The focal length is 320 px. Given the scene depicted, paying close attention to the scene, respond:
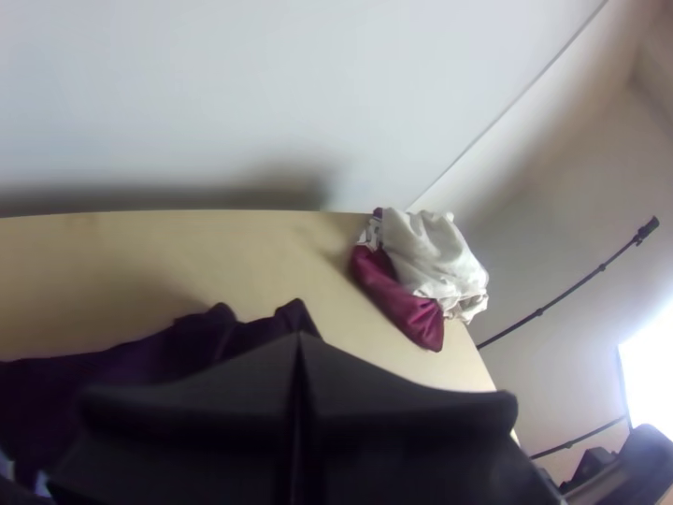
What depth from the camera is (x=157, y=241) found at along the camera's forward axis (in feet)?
1.063

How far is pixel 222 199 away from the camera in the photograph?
1.901 ft

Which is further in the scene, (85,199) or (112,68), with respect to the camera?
(85,199)

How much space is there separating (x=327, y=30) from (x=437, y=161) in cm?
58.2

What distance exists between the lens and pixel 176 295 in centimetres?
30.3

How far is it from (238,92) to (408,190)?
641 millimetres

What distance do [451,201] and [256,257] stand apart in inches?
38.41

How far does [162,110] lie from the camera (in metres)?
0.355

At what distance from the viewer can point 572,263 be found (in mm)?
1343

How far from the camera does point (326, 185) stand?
2.346ft

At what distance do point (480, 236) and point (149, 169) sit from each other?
5.603ft

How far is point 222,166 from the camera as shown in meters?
0.510

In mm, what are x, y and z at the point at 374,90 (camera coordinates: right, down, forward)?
(75, -290, 526)

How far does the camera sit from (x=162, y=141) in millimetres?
397

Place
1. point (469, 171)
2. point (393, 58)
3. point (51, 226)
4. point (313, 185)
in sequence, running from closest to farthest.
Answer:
point (51, 226) → point (393, 58) → point (313, 185) → point (469, 171)

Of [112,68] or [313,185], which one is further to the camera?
[313,185]

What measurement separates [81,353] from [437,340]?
496 millimetres

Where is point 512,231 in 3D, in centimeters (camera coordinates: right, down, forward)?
(96.9, -11.7, 157.6)

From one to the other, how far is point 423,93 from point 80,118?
0.605 metres

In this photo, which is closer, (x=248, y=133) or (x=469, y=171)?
(x=248, y=133)

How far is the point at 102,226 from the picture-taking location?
0.286 meters

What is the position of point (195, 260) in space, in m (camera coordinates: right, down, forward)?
(-0.159, 0.009, 0.342)

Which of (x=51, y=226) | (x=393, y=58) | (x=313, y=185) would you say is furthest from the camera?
(x=313, y=185)
